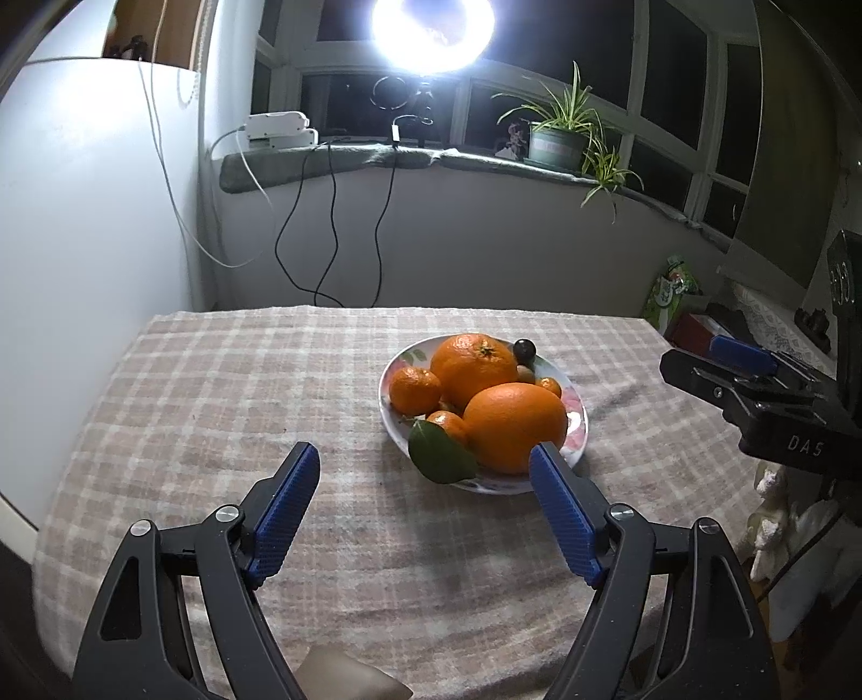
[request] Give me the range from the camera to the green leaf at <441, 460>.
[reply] 188 mm
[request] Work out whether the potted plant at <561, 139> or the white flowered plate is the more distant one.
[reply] the potted plant
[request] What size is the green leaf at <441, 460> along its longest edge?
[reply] 44 mm
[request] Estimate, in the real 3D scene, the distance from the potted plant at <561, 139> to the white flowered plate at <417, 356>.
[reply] 653 mm
